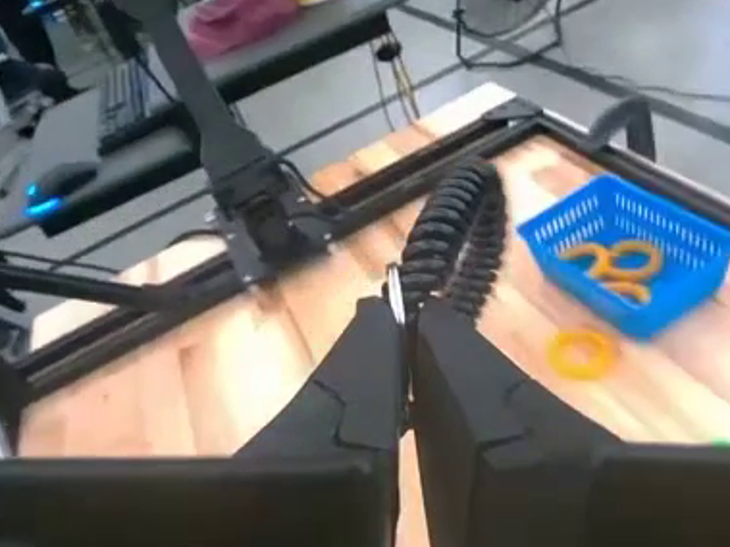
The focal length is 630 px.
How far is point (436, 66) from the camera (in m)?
3.210
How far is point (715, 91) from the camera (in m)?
2.197
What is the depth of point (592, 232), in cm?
62.1
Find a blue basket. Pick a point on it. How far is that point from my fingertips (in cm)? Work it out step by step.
Where the fingertips would meet: pixel (398, 327), depth ~ 10.9 cm
Blue basket: pixel (609, 210), depth ~ 61.7 cm
Ahead = object depth - fingertip depth = 61.7 - 10.9 = 50.8 cm
Right of the fingertips ~ 25.9 cm
Down from the fingertips ~ -2.9 cm
Distance = sqrt(ahead**2 + right**2 + down**2) = sqrt(50.8**2 + 25.9**2 + (-2.9)**2) = 57.1 cm
